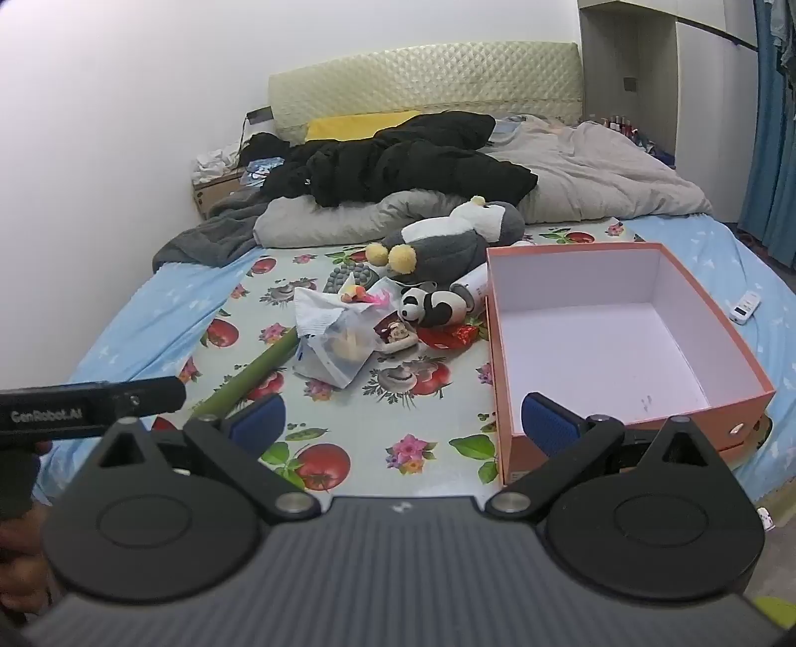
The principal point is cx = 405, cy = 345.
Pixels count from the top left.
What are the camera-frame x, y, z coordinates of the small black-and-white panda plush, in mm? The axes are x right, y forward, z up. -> [26, 574, -1]
